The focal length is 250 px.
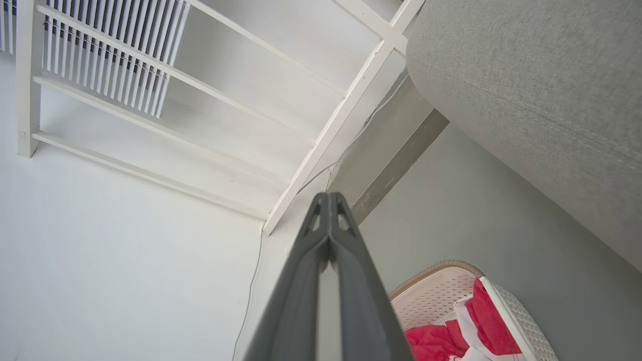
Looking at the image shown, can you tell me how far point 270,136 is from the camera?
1074mm

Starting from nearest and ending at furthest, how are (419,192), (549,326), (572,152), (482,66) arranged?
(572,152) → (482,66) → (549,326) → (419,192)

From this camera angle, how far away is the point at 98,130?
32.61 inches

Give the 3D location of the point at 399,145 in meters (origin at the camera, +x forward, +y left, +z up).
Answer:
(0.741, -0.233, 0.103)

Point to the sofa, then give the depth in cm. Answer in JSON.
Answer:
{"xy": [541, 90], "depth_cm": 17.9}

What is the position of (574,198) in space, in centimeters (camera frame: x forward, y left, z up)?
(18.4, -19.4, -1.5)

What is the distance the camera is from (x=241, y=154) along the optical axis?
1.048 m

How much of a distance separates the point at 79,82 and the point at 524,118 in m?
1.054

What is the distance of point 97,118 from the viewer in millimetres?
831

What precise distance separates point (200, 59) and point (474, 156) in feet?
3.111

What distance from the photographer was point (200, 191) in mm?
918

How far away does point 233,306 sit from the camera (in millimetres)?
967

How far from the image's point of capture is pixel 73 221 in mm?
774

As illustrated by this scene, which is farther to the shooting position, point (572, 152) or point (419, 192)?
point (419, 192)

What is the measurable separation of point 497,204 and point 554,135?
0.374 metres

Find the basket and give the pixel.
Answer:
(522,316)

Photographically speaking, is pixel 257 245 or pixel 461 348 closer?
pixel 461 348

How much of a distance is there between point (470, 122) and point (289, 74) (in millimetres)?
800

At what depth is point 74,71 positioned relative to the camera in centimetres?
70.8
